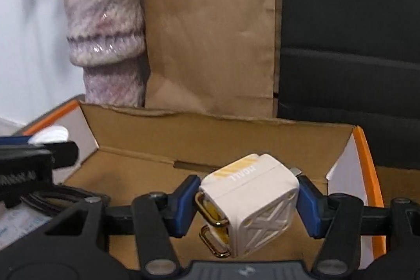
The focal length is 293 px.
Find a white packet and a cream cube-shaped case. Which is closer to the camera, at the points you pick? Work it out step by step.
White packet: at (12, 226), depth ≈ 16.3 cm
Cream cube-shaped case: at (250, 193), depth ≈ 12.2 cm
Comparison: 12.2 < 16.3
Answer: cream cube-shaped case
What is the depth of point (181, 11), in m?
0.37
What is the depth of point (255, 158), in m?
0.14
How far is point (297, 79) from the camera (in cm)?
31.4
